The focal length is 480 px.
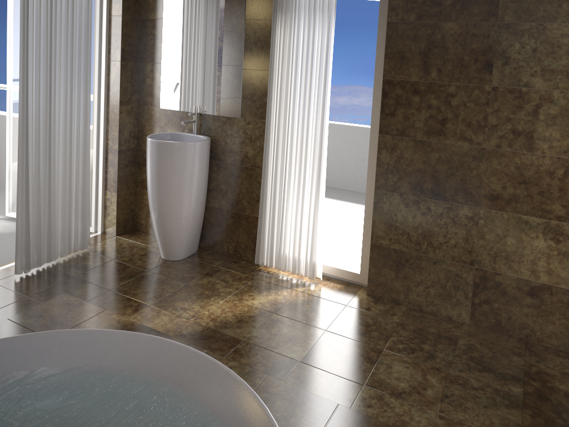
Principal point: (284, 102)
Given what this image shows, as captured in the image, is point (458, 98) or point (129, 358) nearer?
point (129, 358)

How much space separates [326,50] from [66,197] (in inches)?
82.7

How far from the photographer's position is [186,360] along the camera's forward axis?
6.91 ft

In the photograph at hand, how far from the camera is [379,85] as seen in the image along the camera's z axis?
3.15 m

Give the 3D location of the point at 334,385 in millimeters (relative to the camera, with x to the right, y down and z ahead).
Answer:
(236, 1324, 2256)

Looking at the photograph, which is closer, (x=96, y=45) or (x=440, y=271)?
(x=440, y=271)

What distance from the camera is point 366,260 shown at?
3252 mm

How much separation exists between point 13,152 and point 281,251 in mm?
2567

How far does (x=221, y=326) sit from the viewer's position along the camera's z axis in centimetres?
269

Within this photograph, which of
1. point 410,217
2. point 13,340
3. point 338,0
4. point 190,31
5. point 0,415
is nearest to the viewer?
point 0,415

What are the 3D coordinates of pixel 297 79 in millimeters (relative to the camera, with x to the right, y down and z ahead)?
(86, -159, 3286)

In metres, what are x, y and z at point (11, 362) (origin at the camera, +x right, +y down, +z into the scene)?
(-1.19, 1.13, 2.09)

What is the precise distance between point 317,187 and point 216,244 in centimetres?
103

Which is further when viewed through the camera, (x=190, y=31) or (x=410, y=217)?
(x=190, y=31)

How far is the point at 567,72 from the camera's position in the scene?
101 inches

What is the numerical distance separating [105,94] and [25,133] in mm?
866

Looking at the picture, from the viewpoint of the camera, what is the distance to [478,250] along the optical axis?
282 centimetres

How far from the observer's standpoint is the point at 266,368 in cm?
235

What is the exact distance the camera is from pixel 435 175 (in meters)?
2.91

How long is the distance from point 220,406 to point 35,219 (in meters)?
1.95

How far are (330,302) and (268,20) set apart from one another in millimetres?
1918

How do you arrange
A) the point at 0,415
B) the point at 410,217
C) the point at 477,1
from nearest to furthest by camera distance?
the point at 0,415, the point at 477,1, the point at 410,217

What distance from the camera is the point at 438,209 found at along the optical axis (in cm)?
291
